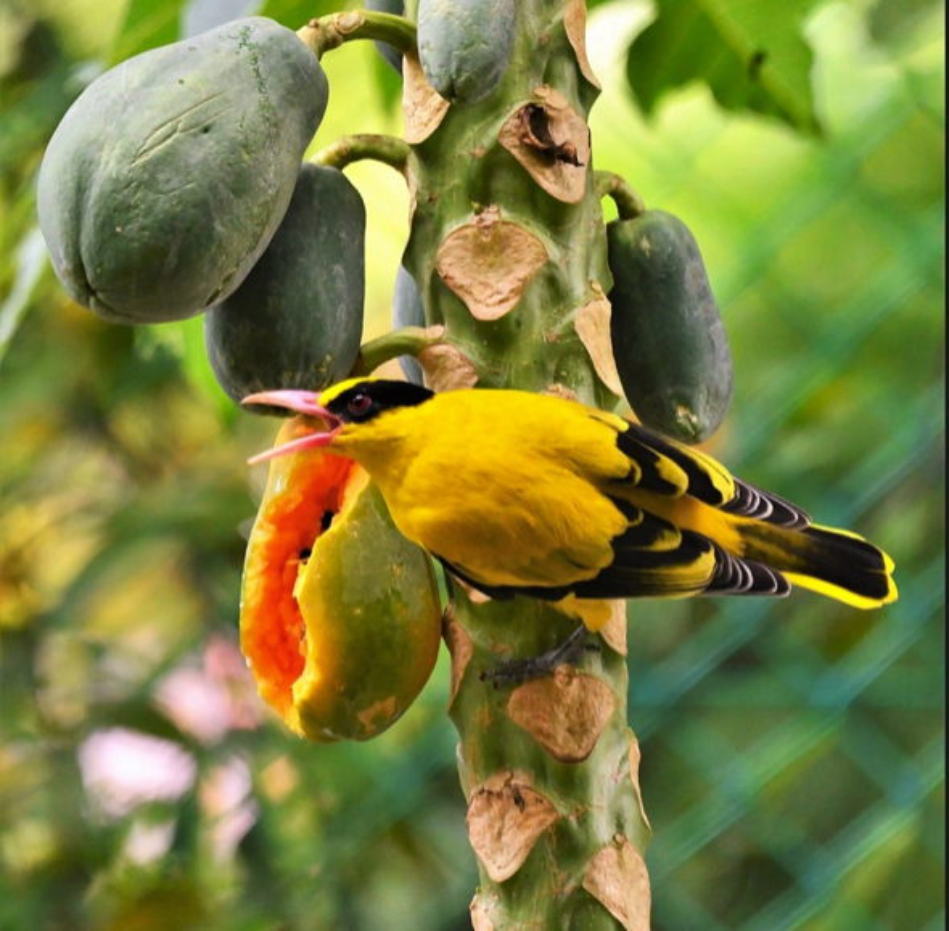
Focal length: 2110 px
What depth would a depth sensor at the camera report for the ripe papaya half at (335, 600)?
Options: 772 mm | 392 mm
-> 772 mm
What depth would a depth sensor at the camera report for the large green papaya at (177, 169)?
Options: 1777 mm | 714 mm | 453 mm | 1126 mm
-> 714 mm
What depth would a depth sensor at the camera report for pixel (751, 69)?
Options: 492 mm | 120 mm | 243 mm | 999 mm
-> 999 mm
What depth would a depth sensor at the camera report for the yellow bird?
Options: 858 mm | 285 mm | 494 mm | 1487 mm
-> 858 mm
What depth would a depth sensor at the camera report for pixel (595, 661)?
Options: 2137 mm | 3558 mm | 771 mm | 1284 mm
-> 771 mm
